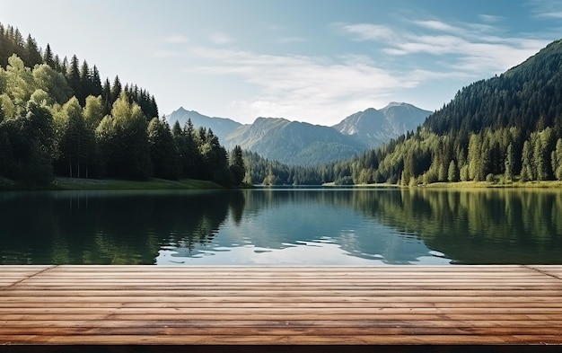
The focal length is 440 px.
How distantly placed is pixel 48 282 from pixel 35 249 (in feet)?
66.9

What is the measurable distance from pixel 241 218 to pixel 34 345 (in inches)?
1673

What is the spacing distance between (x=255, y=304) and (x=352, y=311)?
1.65 metres

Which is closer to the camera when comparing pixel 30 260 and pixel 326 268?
pixel 326 268

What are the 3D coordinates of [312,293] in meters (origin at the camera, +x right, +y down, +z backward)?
(0.60, 2.21, -8.36)

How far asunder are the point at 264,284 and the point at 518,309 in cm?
458

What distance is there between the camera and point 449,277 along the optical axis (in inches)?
375

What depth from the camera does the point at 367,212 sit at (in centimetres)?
5959

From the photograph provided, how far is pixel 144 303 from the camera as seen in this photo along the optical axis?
25.3 feet

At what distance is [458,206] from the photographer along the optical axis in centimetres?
6938

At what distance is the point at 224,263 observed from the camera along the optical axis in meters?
24.8

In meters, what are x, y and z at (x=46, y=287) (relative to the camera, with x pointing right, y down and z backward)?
(-4.58, 2.17, -8.62)

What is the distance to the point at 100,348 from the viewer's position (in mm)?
5824

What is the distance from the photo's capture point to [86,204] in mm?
60969

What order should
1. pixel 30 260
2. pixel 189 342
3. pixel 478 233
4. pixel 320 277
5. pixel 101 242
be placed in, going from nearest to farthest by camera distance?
pixel 189 342 → pixel 320 277 → pixel 30 260 → pixel 101 242 → pixel 478 233

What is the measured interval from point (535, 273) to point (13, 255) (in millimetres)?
25320

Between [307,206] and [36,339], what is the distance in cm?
6769

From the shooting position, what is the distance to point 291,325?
654cm

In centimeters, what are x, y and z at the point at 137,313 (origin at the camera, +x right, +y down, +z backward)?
(-231, 220, -713)

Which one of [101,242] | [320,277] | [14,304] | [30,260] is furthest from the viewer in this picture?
[101,242]

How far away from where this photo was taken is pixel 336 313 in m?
7.09

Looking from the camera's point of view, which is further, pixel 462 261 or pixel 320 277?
pixel 462 261
